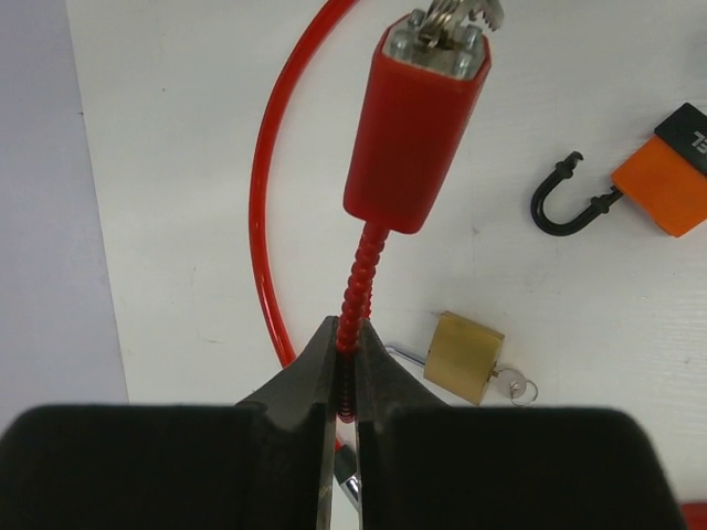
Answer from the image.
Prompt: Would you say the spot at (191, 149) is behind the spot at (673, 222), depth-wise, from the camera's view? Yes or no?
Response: Yes.

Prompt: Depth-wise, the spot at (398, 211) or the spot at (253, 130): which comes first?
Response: The spot at (398, 211).

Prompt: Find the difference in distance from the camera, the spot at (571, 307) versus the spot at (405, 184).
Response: 16.2 centimetres.

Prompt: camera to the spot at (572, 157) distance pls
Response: 21.8 centimetres.

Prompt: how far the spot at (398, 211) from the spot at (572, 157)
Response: 18.1 centimetres.

